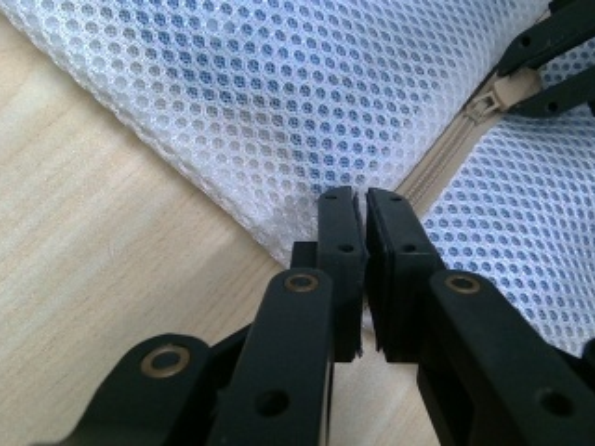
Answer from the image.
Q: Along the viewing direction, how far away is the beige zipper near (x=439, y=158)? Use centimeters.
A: 12 cm
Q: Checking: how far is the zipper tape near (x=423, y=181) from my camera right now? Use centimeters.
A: 11 cm
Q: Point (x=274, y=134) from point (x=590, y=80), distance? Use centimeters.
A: 9 cm
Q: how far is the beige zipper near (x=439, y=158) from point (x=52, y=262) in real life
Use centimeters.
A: 11 cm
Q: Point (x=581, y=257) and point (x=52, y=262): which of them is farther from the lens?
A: point (x=581, y=257)
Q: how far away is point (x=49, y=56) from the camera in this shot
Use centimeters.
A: 10 cm
